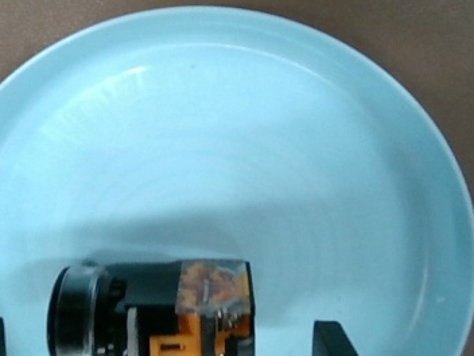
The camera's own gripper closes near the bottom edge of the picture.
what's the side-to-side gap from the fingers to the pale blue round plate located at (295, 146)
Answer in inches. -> Right 1.8 inches
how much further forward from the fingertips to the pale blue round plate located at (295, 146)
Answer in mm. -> 18 millimeters
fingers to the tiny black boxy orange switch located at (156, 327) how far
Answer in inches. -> 0.3 inches
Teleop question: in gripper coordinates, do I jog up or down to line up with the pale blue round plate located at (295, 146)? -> Up
